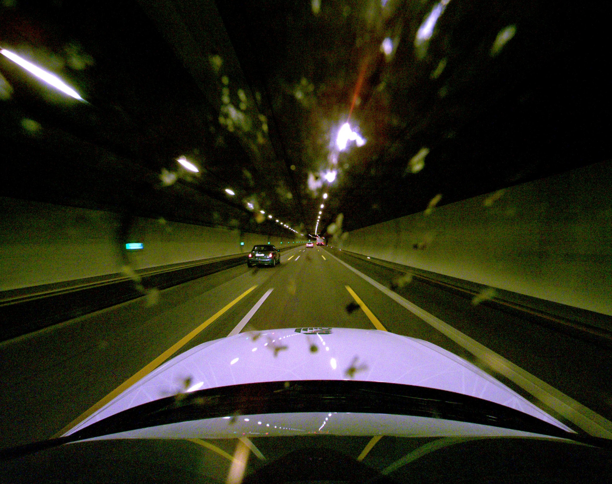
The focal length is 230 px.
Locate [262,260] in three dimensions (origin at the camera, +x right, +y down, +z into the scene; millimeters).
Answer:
(-2667, 1069, 12802)

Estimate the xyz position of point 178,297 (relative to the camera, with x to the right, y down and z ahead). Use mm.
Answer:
(-3767, 1596, 6523)

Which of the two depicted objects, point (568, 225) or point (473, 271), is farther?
point (473, 271)

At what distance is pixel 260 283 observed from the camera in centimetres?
848

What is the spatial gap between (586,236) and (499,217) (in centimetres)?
230

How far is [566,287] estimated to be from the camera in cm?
510

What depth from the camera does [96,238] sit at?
417 inches

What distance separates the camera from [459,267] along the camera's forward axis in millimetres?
8764

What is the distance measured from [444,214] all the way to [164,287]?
11.3 m

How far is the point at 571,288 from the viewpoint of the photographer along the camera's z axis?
499 centimetres

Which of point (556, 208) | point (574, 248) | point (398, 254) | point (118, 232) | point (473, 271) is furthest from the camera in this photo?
point (398, 254)

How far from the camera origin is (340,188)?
627 inches

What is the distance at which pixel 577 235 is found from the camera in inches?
200

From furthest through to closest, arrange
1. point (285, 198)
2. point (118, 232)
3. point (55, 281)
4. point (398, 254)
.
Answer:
point (285, 198) > point (398, 254) > point (118, 232) > point (55, 281)

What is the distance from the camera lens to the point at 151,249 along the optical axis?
1414cm

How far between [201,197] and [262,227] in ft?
83.5

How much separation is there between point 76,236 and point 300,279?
9635 mm

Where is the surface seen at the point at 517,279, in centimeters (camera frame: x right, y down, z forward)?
(569, 106, 627)

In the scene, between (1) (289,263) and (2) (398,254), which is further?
(1) (289,263)

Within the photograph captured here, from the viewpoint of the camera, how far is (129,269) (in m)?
12.1

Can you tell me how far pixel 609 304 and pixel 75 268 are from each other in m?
16.2

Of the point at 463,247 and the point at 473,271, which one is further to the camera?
the point at 463,247

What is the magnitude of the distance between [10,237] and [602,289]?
15.9m
